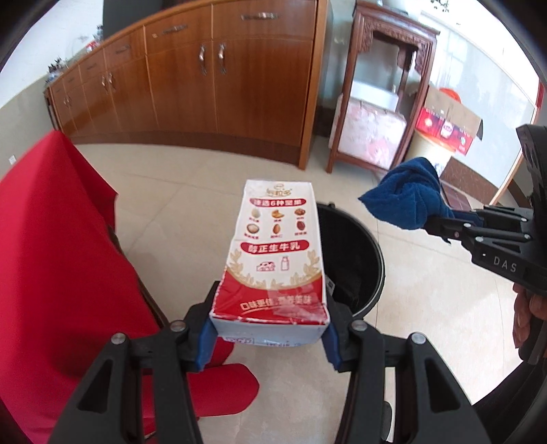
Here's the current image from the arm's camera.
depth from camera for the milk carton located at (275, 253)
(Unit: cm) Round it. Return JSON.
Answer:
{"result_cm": 11}
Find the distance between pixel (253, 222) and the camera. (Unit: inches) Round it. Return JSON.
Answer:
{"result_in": 5}
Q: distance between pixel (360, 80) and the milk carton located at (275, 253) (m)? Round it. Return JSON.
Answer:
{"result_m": 1.15}
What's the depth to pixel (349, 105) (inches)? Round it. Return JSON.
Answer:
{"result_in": 25}
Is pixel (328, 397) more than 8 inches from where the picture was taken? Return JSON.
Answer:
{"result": true}
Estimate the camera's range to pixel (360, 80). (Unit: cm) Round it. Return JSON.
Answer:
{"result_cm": 79}
